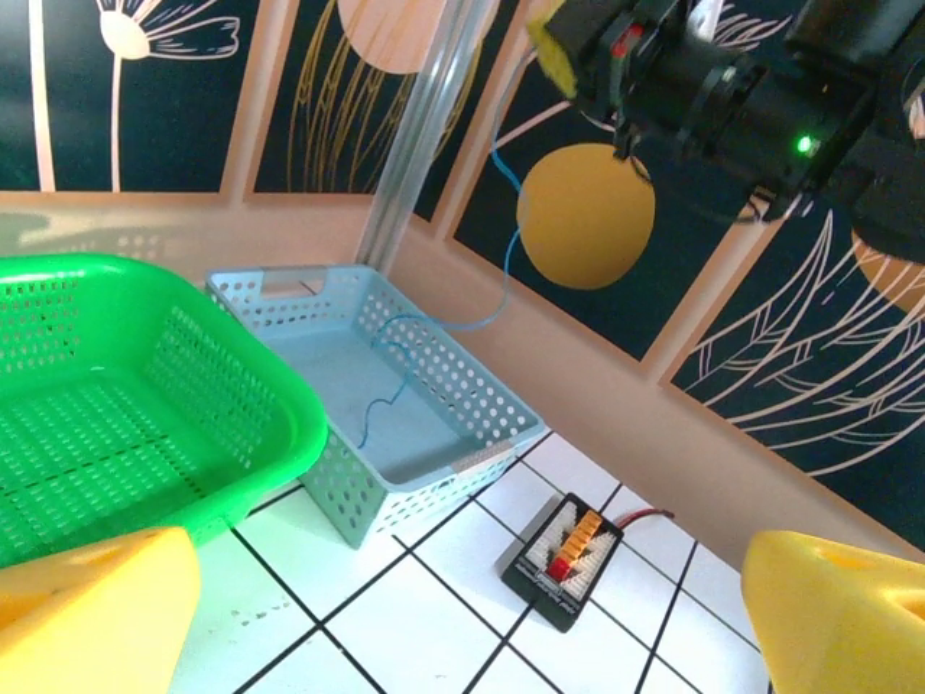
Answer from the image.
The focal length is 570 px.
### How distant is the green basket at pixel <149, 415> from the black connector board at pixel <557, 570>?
The black connector board at pixel <557, 570> and the green basket at pixel <149, 415> are 0.360 m apart.

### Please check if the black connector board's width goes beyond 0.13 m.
no

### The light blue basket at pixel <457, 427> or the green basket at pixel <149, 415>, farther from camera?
Of the light blue basket at pixel <457, 427> and the green basket at pixel <149, 415>, the one sitting further away is the light blue basket.

